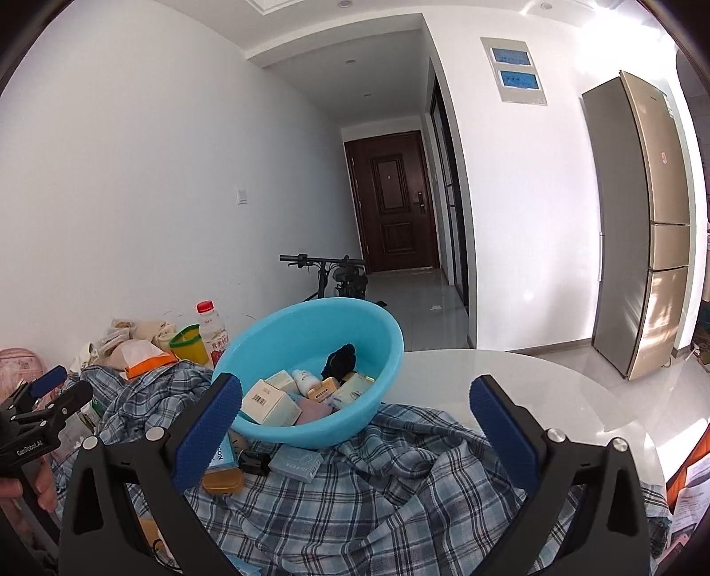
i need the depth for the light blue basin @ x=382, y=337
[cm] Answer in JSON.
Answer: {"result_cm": 42.9}
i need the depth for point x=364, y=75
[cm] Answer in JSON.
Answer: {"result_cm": 207.6}
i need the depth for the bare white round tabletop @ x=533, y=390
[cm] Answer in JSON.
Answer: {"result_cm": 38.5}
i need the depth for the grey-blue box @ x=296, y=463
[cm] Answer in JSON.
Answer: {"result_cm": 31.6}
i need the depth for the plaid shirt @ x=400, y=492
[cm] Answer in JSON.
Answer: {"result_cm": 26.3}
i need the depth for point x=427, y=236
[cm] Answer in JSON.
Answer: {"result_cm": 409.4}
